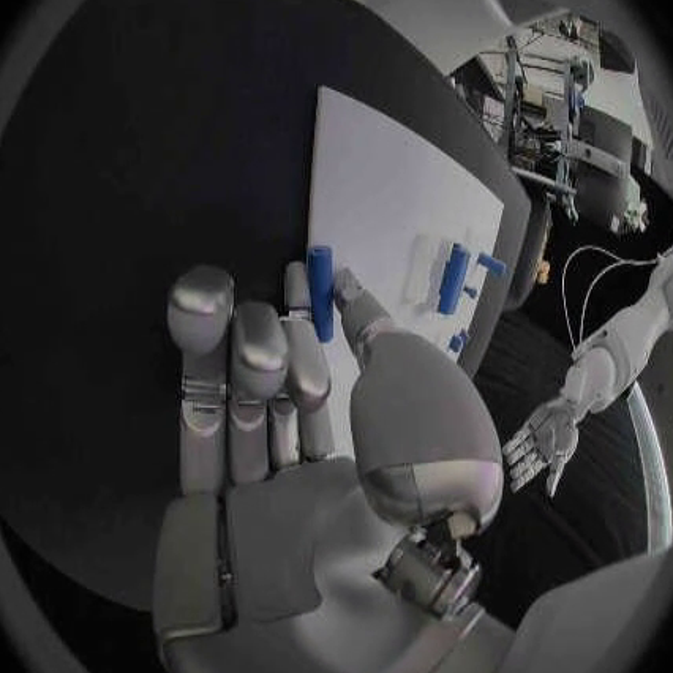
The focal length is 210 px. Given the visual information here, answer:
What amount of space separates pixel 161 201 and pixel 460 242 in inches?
11.58

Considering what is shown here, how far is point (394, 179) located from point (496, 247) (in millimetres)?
361

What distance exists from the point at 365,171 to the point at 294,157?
0.166 ft

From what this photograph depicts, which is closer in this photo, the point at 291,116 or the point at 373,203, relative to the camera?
the point at 291,116

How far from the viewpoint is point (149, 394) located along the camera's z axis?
0.346ft

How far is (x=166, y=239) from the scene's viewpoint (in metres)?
0.082

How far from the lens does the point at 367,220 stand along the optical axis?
5.70 inches

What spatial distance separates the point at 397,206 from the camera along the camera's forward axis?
15.5cm

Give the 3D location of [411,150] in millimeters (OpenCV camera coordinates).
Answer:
(61, -120, 141)

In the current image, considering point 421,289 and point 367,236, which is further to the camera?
point 421,289

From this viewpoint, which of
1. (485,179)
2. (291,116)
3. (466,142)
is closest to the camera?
(291,116)

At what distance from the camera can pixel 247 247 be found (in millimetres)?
110

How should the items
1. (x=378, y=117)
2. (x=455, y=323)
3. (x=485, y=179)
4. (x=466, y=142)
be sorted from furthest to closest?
(x=455, y=323) > (x=485, y=179) > (x=466, y=142) > (x=378, y=117)

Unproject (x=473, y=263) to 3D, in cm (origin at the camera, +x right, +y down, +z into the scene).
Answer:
(20.8, -9.0, 27.7)

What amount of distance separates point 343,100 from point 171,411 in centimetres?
20.0

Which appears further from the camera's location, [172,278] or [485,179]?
[485,179]

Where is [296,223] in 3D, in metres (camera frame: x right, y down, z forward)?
(-0.024, -0.055, 0.121)

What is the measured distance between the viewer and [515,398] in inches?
47.46

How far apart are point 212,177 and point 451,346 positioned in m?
0.371

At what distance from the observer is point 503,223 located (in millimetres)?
331

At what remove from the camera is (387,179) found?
5.49 inches

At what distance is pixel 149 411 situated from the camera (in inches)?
4.30

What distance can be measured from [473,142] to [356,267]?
207 mm
